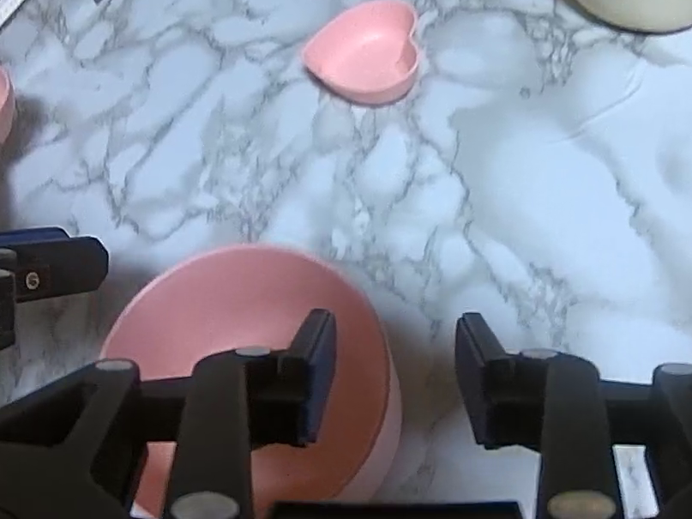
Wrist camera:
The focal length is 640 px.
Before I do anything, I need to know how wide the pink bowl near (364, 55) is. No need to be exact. It measures about 65 mm.
